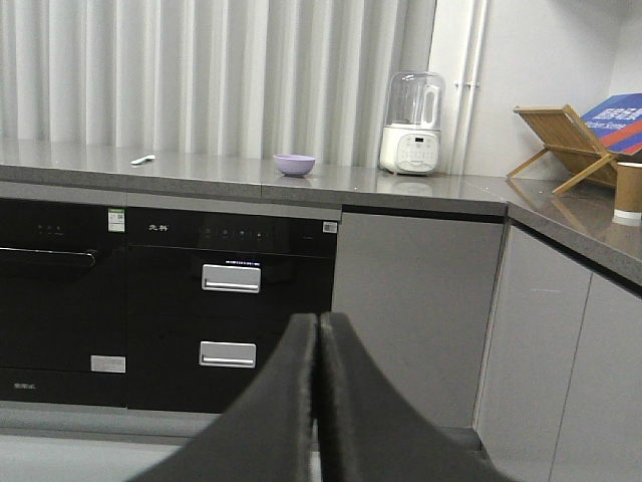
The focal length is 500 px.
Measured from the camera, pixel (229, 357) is 1.49 m away.
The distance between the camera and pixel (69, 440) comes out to 1.53 m.
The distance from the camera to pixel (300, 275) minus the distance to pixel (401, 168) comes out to -0.35 m.
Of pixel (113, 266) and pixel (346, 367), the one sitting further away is pixel (113, 266).
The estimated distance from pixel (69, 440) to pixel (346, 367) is 1.75 m.
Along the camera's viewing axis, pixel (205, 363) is 1.49 m out.
